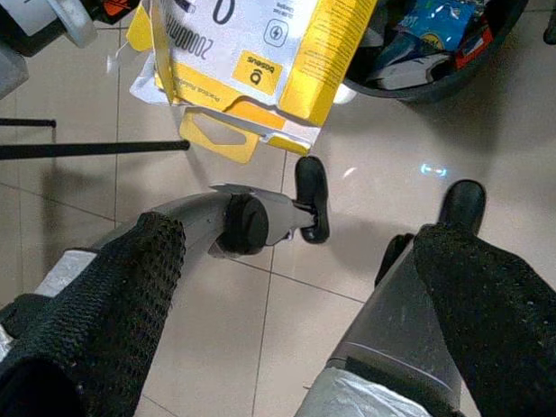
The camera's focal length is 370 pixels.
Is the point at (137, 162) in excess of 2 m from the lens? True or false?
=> False
